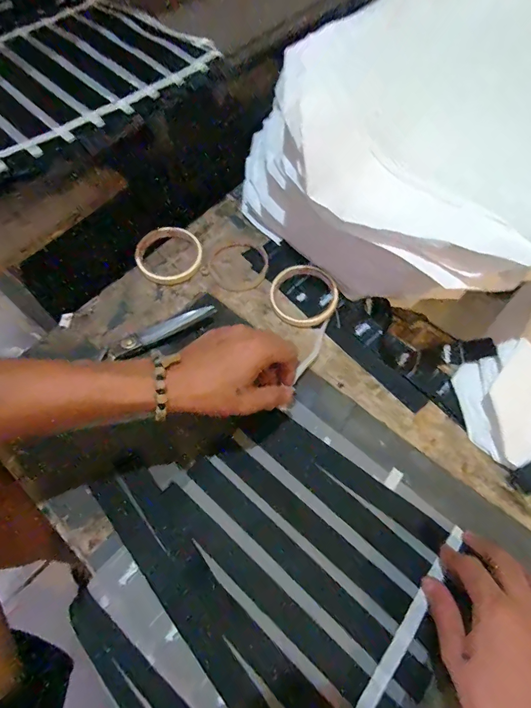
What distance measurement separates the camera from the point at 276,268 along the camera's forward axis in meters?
0.529

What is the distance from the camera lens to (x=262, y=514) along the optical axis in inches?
15.52

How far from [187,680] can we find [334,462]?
0.229 meters

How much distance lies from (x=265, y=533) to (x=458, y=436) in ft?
0.778

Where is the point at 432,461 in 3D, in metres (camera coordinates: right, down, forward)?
(0.182, 0.117, 0.416)

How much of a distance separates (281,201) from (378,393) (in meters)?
0.293

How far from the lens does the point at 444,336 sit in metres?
0.490

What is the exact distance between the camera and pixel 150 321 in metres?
0.501

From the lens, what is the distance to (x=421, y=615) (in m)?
0.339

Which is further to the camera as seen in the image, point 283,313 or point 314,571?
point 283,313

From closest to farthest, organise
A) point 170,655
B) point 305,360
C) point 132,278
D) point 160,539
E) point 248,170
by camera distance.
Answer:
point 170,655 < point 160,539 < point 305,360 < point 132,278 < point 248,170

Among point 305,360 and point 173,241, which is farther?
point 173,241

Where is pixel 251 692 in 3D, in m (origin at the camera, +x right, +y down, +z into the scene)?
(-0.012, 0.282, 0.319)

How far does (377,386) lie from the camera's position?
45.8 cm

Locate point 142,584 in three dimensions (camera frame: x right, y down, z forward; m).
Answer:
(-0.113, 0.211, 0.349)

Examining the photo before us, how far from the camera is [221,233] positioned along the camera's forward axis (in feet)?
1.837

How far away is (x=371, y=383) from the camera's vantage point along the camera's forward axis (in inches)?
18.10

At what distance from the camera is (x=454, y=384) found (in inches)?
17.66

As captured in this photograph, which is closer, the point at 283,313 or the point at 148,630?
the point at 148,630

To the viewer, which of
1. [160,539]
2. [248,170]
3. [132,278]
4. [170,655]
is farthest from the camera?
[248,170]

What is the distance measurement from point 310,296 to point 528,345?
25.6 cm

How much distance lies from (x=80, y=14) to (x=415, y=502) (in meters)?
0.773

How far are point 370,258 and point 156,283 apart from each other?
0.389 metres
